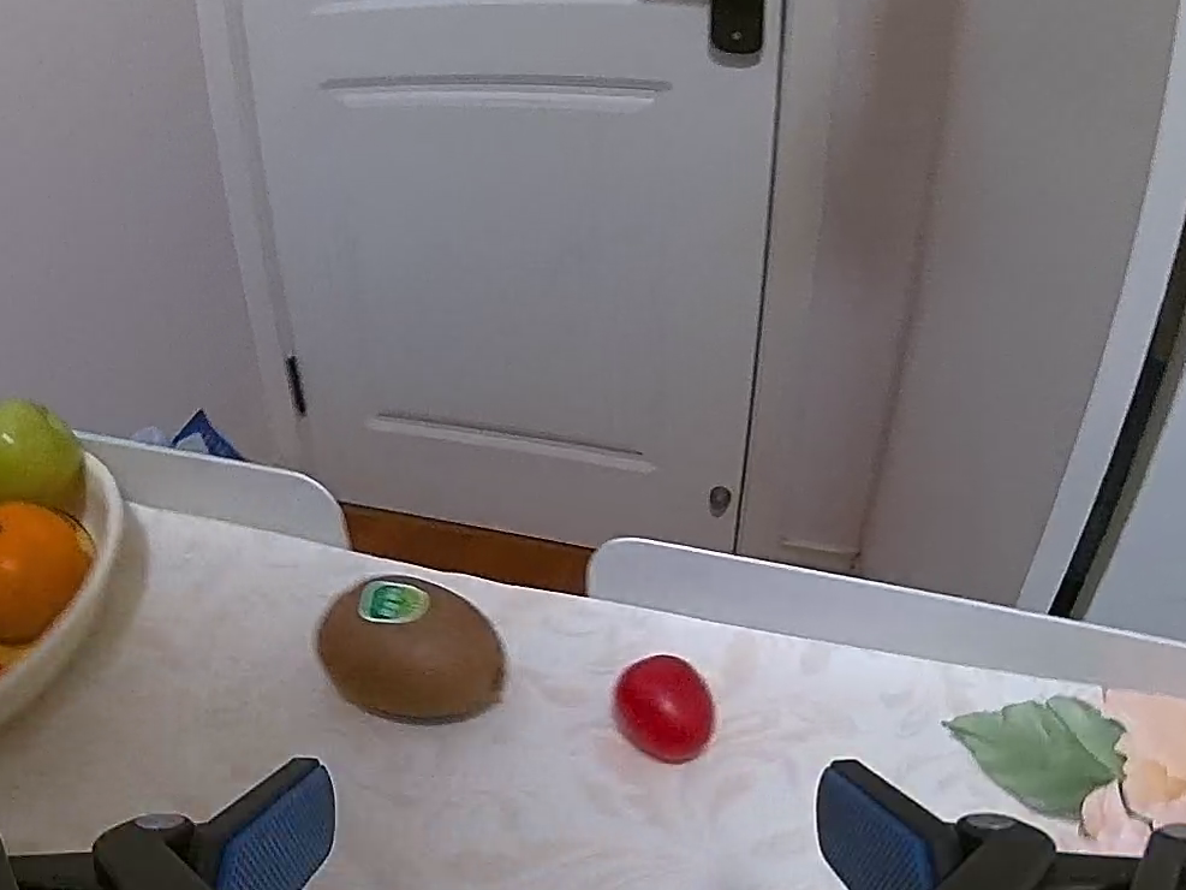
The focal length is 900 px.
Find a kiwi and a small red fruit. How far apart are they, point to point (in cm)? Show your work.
Kiwi: pixel (400, 642), depth ≈ 27.8 cm
Small red fruit: pixel (661, 702), depth ≈ 27.3 cm
Gap across the image ≈ 8.3 cm
Depth gap = 27.8 - 27.3 = 0.5 cm
Distance = √(gap across the image² + depth gap²) = √(8.3² + 0.5²) = 8.3 cm
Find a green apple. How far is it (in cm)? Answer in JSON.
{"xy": [27, 452], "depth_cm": 31.9}
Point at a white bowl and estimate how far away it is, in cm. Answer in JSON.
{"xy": [27, 675], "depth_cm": 26.8}
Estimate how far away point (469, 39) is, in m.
0.979
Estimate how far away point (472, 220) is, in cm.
114.9
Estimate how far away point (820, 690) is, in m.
0.297
